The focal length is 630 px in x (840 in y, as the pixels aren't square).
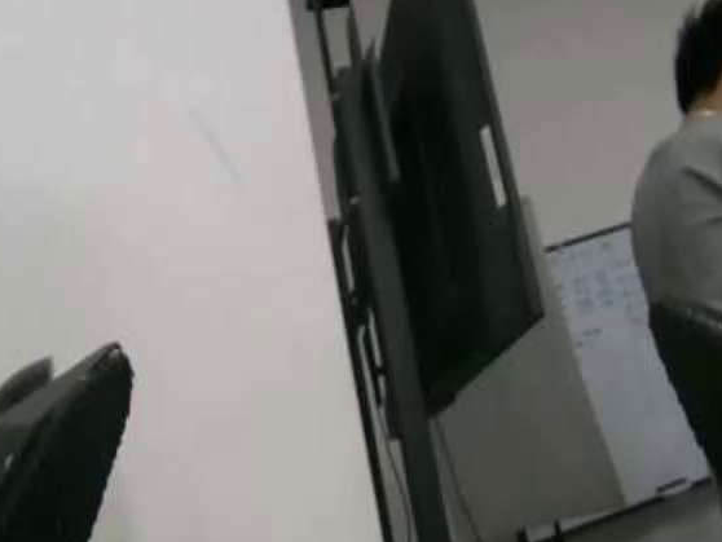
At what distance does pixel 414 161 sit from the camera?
3.132ft

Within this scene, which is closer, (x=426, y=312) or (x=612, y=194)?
(x=426, y=312)

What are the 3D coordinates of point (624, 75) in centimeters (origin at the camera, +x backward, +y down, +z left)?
(-316.0, -72.1, -129.7)

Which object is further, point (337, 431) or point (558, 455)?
point (558, 455)

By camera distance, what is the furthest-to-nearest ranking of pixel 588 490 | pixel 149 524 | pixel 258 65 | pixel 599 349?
pixel 599 349
pixel 588 490
pixel 258 65
pixel 149 524

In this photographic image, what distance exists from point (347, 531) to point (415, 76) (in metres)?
0.496

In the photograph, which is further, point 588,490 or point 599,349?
point 599,349

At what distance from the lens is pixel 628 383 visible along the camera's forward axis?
2.765 m

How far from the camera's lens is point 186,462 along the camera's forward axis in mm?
710

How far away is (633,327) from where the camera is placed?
2815 mm

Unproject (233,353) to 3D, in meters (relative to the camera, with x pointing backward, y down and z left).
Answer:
(-0.745, 0.075, 0.152)

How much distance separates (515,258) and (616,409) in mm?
2252

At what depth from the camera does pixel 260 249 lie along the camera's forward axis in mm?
782

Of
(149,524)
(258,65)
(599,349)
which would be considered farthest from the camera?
(599,349)

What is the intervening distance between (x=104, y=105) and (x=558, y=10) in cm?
287.4

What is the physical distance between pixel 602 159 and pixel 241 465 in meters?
2.727

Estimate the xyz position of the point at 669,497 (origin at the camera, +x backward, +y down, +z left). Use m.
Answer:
(-2.749, 0.735, -1.331)

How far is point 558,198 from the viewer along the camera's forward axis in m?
2.994

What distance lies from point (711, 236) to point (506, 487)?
34.56 inches

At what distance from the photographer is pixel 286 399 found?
739 millimetres

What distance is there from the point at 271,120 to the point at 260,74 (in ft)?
0.180

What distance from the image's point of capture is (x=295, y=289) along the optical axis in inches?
30.39

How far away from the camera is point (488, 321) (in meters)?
0.770
